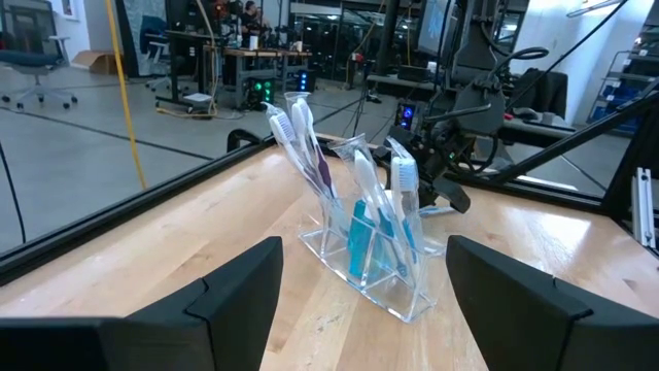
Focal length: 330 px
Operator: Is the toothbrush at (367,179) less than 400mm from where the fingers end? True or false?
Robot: true
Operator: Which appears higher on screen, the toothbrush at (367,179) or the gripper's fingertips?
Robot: the toothbrush at (367,179)
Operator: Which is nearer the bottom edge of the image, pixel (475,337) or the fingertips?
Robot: pixel (475,337)
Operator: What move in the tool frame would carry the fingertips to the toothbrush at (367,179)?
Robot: 23mm right; 47mm down; 210mm forward
